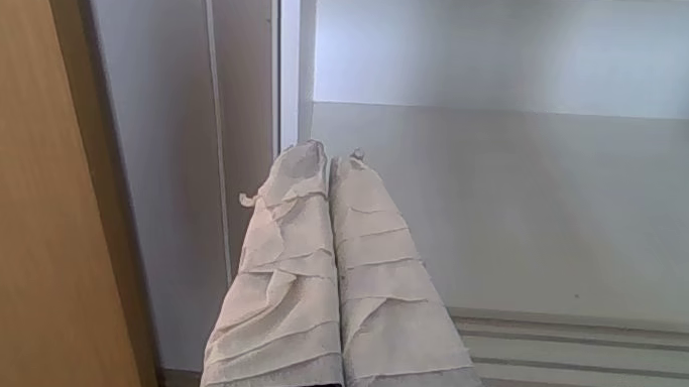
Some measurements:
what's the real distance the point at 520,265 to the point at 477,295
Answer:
83 mm
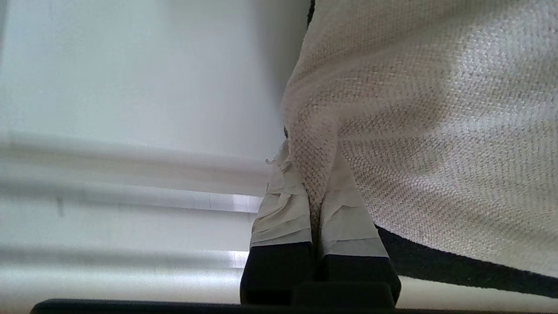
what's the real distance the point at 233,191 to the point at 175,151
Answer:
49 mm
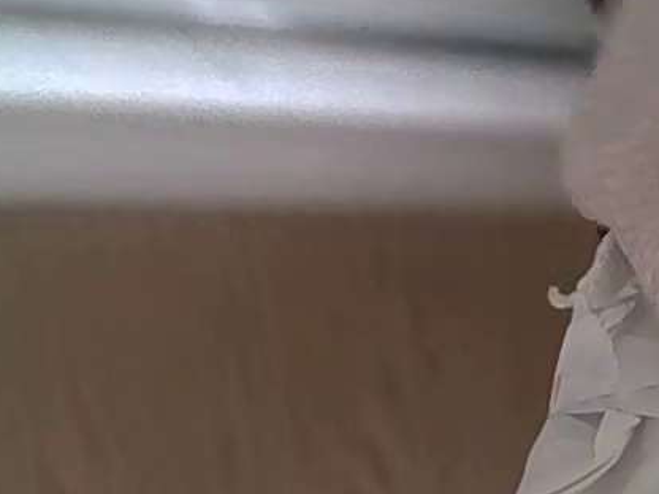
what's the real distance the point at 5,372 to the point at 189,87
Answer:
108 mm
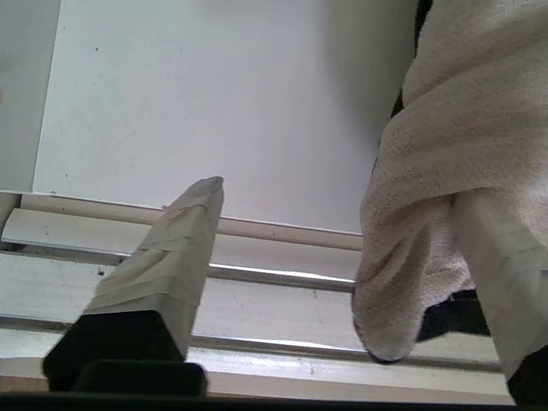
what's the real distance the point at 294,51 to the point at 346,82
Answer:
33 mm
